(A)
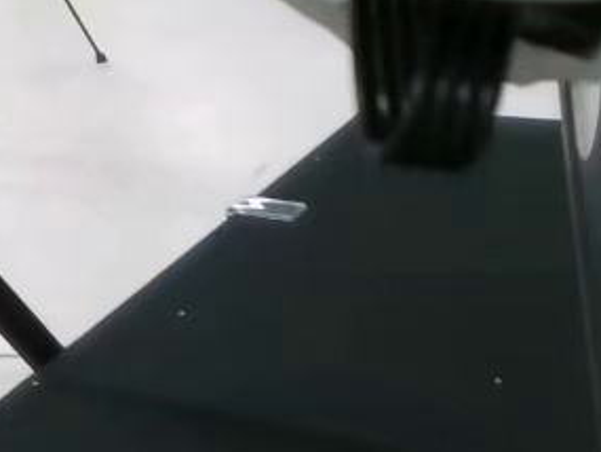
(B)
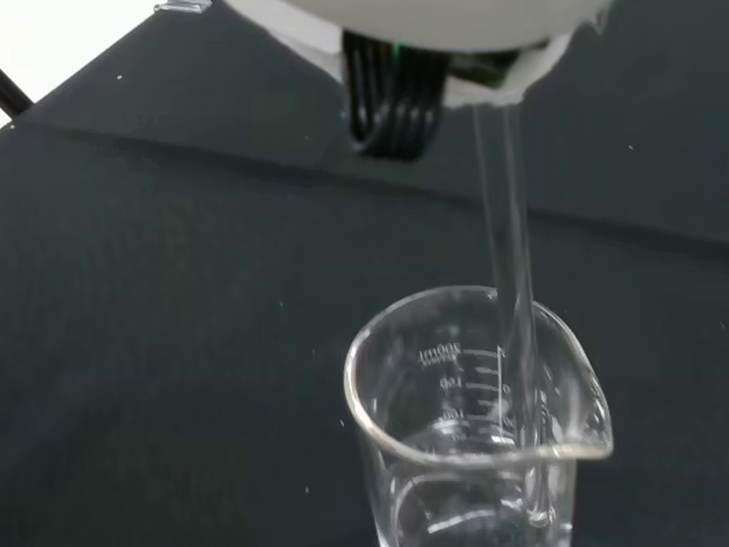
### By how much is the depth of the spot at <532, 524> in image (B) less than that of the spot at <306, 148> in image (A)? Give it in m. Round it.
2.29 m

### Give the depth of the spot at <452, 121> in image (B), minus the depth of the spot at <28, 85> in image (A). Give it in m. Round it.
-2.65 m

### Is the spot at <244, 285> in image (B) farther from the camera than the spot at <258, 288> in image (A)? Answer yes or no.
no

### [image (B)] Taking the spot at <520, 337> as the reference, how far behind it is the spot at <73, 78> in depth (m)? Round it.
about 0.35 m

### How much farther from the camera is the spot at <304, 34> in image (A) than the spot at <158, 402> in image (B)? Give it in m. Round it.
2.80 m

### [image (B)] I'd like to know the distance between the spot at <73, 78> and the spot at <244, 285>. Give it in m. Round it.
about 0.28 m

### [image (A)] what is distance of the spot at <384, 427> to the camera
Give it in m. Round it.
about 0.55 m

